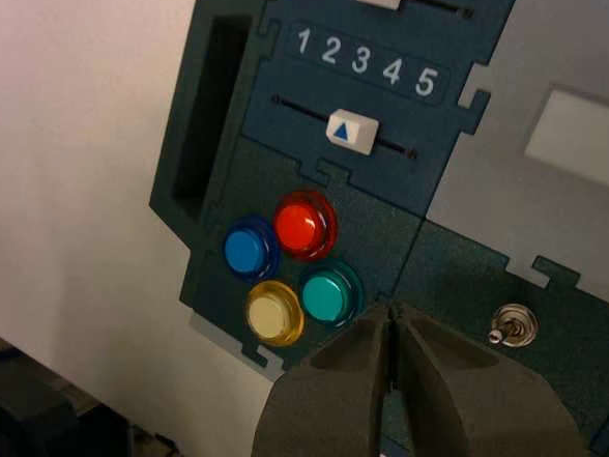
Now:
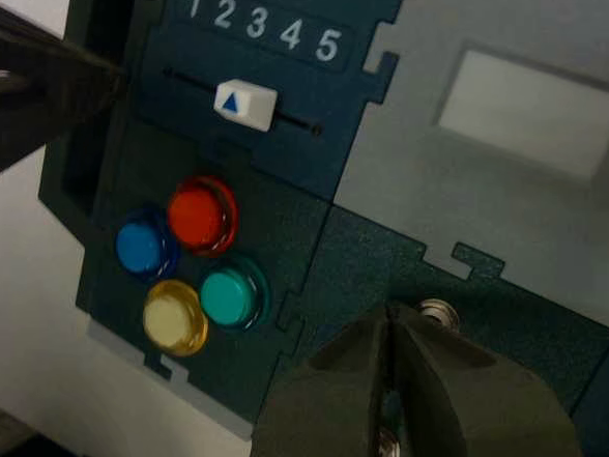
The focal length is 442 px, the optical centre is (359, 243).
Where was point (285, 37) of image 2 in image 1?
[387, 74]
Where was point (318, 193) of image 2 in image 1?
[412, 209]
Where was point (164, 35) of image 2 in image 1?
[273, 68]
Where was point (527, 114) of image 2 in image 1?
[606, 148]
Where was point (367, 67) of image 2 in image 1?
[461, 102]
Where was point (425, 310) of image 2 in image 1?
[506, 313]
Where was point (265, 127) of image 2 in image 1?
[367, 152]
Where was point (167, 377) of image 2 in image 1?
[262, 365]
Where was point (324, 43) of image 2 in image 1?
[423, 79]
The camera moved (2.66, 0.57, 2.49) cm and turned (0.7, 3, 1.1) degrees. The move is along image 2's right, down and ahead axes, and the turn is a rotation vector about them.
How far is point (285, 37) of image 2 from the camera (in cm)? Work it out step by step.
In image 1: (387, 74)
Lens distortion: small
Corrected for the turn = (387, 74) rotated by (-0.7, -3, -1.1) degrees = (361, 80)
Disparity in x = 361 - 285 = 76 px
Pixels from centre = 361 - 359 = 2 px
Depth = (focal length * move right - pixels from centre * move ahead) / disparity = (442 * 2.66 - 2 * 2.49) / 76 = (1175.72 - 4.98) / 76 = 1170.74 / 76 = 15.4 cm
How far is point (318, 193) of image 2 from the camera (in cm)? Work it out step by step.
In image 1: (412, 209)
Lens distortion: small
Corrected for the turn = (412, 209) rotated by (-0.7, -3, -1.1) degrees = (388, 214)
Disparity in x = 388 - 318 = 70 px
Pixels from centre = 388 - 359 = 29 px
Depth = (focal length * move right - pixels from centre * move ahead) / disparity = (442 * 2.66 - 29 * 2.49) / 70 = (1175.72 - 72.21) / 70 = 1103.51 / 70 = 15.8 cm
